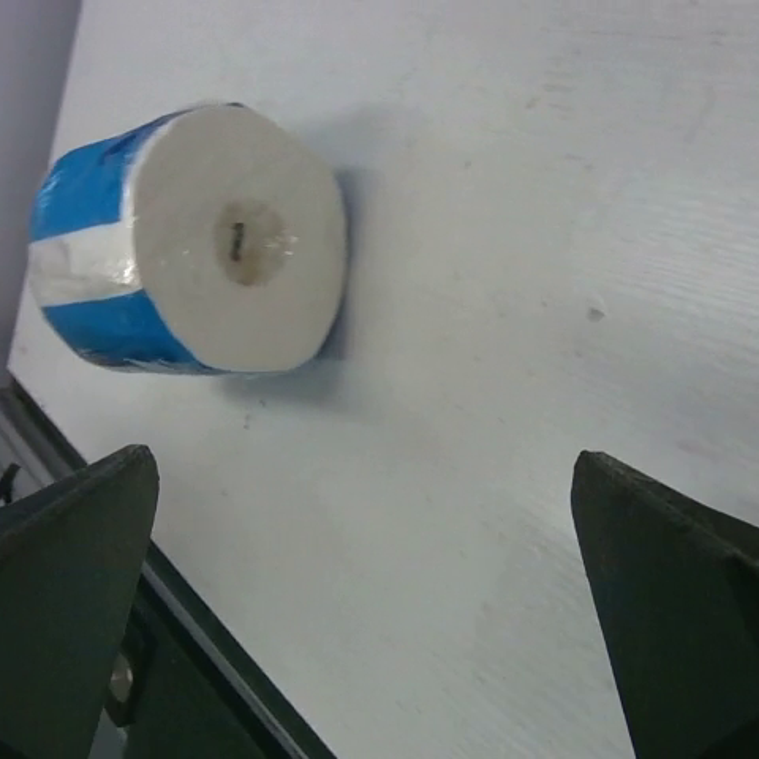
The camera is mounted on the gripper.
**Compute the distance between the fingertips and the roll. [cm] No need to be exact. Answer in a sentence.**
The straight-line distance between the gripper tips and the roll is 15 cm.

